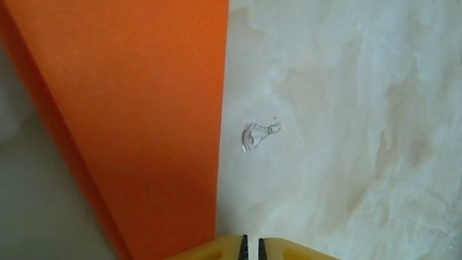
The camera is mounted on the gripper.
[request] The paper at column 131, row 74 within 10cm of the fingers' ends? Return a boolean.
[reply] True
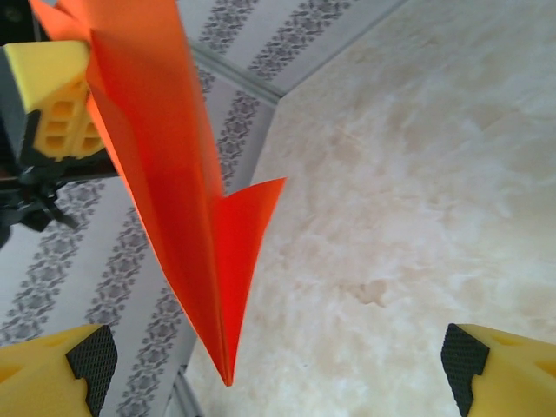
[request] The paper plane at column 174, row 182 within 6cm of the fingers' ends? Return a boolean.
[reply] False
